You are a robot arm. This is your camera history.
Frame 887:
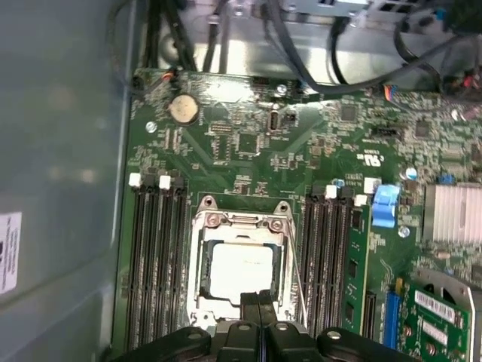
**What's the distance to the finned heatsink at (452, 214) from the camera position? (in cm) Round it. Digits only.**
21

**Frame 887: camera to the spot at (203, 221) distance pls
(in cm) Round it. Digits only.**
22

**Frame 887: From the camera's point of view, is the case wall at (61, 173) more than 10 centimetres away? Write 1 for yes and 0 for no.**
1

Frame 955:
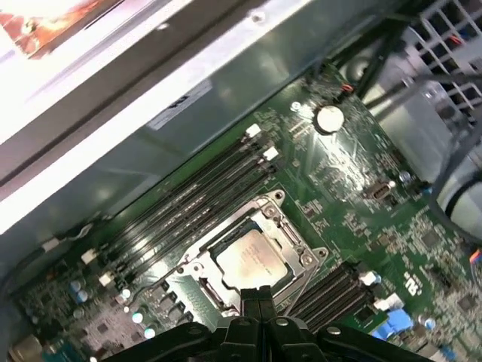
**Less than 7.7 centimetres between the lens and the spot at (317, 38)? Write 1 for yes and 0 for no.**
0

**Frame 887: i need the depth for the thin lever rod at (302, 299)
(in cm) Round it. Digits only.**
22

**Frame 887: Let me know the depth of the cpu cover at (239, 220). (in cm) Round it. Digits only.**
22

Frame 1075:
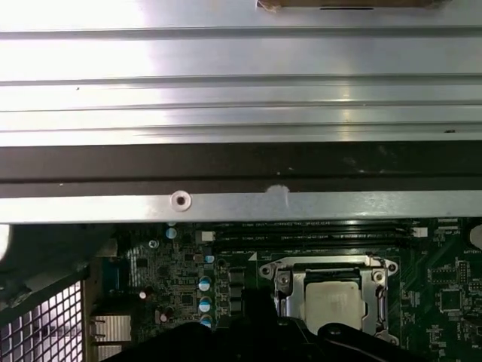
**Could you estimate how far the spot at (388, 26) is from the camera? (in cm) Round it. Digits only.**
24

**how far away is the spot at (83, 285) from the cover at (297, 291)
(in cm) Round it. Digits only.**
14

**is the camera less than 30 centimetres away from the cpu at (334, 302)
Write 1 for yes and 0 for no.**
1

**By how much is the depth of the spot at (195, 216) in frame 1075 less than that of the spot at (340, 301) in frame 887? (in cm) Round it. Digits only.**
15

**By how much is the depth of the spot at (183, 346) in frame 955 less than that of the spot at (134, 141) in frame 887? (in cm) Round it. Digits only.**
13

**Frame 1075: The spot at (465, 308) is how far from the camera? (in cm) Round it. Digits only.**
22

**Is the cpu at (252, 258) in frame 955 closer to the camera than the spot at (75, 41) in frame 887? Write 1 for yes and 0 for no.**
0

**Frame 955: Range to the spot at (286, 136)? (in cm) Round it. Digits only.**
23

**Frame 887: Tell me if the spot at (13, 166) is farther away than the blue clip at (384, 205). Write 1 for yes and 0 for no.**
0

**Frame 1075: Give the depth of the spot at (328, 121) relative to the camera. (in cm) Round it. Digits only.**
25

